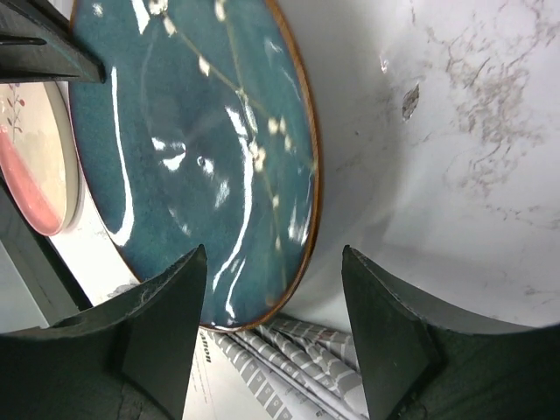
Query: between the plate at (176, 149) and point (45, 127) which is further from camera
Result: Point (45, 127)
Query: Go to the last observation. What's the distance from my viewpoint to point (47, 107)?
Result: 33.4 cm
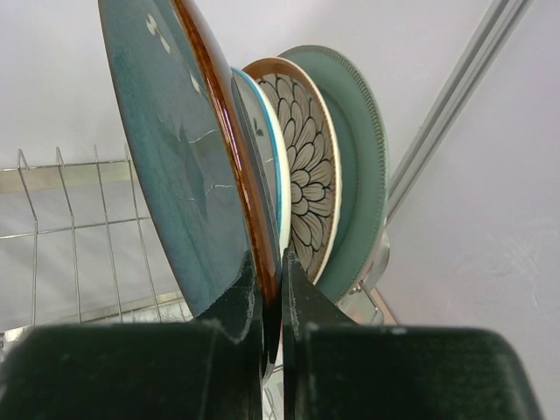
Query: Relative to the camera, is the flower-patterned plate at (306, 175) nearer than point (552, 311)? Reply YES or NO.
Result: YES
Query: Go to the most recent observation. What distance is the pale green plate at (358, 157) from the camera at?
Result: 21.8 cm
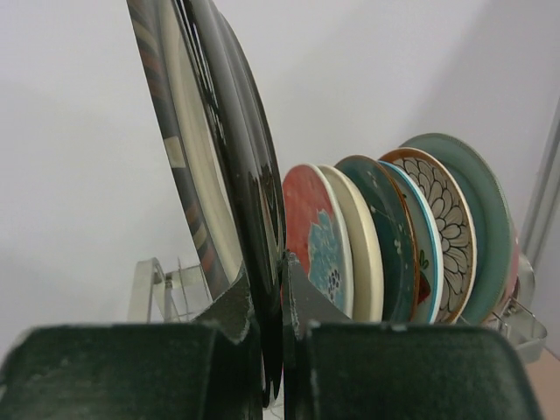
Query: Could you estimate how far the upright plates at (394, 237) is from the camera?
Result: 29.3 cm
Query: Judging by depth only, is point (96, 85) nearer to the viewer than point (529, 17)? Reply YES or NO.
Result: YES
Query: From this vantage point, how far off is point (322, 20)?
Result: 40.0 cm
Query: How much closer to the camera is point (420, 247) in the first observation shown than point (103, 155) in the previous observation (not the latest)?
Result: 21.8 cm
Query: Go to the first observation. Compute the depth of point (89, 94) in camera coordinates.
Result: 23.6 cm
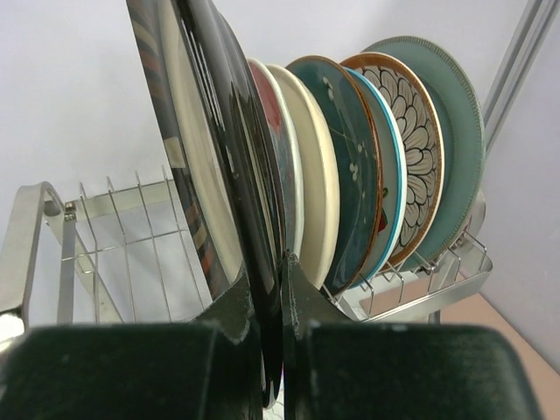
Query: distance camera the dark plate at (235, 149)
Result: 7.8 cm
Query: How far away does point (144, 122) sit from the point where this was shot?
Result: 36.5 cm
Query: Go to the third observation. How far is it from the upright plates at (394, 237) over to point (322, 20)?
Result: 27.4 cm
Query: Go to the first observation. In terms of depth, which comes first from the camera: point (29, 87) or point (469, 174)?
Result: Point (469, 174)
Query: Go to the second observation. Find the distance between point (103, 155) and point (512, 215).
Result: 51.8 cm
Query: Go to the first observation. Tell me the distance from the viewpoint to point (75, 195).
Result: 33.9 cm
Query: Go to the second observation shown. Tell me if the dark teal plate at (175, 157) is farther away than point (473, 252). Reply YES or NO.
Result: NO
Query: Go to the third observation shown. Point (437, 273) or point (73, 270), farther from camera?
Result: Point (73, 270)
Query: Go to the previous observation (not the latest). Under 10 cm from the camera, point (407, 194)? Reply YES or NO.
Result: NO
